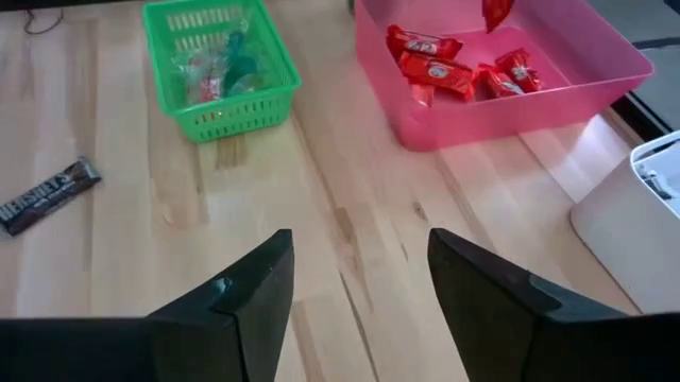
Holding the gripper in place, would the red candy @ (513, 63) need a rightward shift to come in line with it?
no
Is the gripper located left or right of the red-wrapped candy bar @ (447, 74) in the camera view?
left
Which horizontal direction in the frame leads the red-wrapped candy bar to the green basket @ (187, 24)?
left
